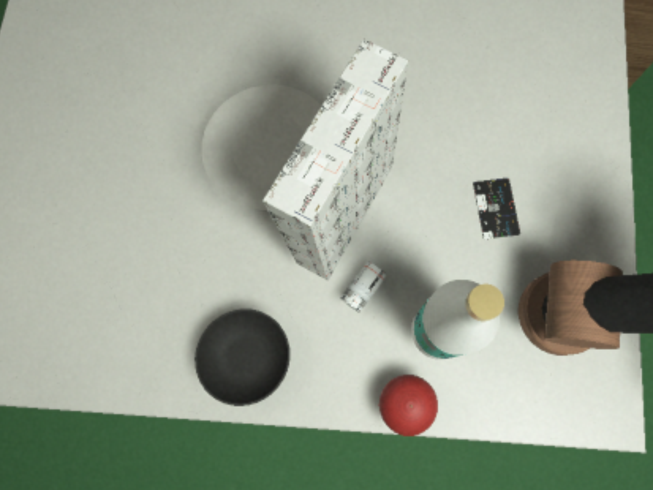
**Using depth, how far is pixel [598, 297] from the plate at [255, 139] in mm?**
About 507 mm.

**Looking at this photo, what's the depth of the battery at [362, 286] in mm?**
About 759 mm.

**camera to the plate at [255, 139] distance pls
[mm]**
About 845 mm.

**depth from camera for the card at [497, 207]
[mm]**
About 805 mm.

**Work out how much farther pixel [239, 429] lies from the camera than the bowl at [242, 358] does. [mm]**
About 868 mm.

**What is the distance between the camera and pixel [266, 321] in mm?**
About 768 mm.

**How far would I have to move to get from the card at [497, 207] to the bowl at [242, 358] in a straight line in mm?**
About 404 mm.

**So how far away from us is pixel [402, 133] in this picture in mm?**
About 839 mm.

